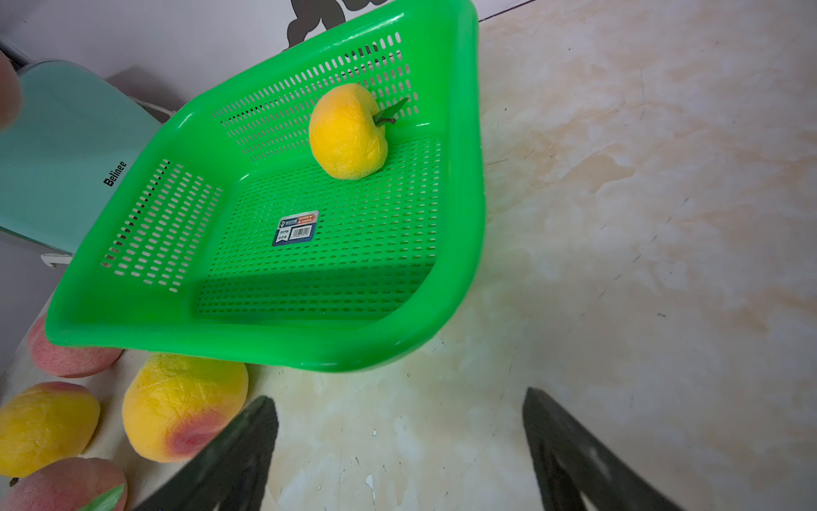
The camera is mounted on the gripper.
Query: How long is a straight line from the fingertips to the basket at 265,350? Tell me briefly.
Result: The basket at 265,350 sits 0.073m from the gripper's fingertips.
